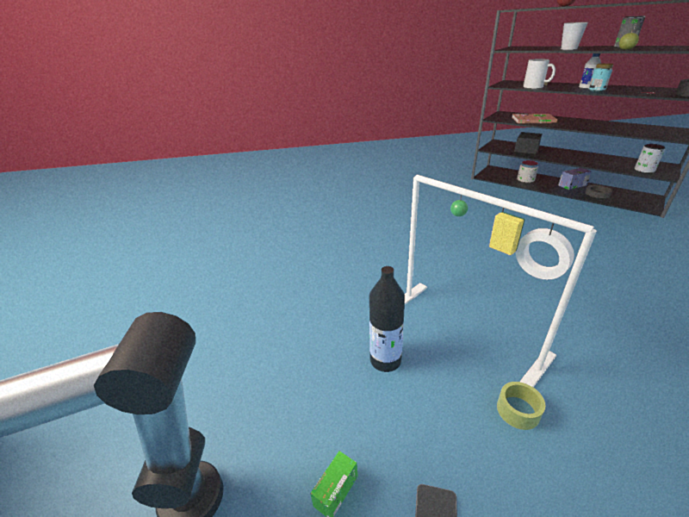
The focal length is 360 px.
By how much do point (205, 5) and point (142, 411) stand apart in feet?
8.218

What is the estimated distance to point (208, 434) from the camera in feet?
2.769

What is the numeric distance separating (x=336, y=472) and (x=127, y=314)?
0.916 metres

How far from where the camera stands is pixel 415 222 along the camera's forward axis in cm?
104.3

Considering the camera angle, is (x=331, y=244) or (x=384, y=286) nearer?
(x=384, y=286)

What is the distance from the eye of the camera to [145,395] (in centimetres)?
45.8

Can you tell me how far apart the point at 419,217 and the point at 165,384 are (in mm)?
1409

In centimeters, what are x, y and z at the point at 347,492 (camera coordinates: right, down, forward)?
(0.6, 47.3, 72.1)

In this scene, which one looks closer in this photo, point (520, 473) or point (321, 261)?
point (520, 473)

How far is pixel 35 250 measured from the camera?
161.1cm

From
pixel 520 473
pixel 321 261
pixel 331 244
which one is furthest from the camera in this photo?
pixel 331 244

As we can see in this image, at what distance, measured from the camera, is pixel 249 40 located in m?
2.299

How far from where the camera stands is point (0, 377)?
101.7cm

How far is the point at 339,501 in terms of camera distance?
2.281 ft

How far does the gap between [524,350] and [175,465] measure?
0.892 m

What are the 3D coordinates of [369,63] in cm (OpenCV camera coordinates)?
(16.9, -134.2, 245.3)

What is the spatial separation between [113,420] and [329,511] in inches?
23.41

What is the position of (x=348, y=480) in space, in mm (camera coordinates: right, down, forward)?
(8, 437, 703)

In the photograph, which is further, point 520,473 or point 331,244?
point 331,244

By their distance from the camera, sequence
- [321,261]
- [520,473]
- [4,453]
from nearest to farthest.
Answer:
1. [520,473]
2. [4,453]
3. [321,261]

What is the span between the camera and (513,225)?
2.593 ft

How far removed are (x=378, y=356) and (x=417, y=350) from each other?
14.6cm

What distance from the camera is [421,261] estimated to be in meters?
1.386
